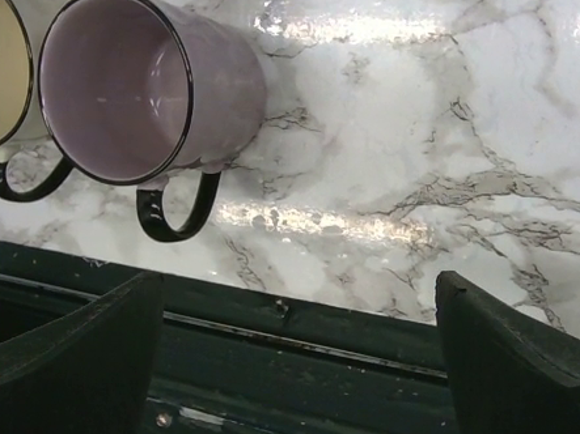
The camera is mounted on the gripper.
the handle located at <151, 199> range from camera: 0.252m
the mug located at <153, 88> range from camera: 0.318m
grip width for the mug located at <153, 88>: 0.108m
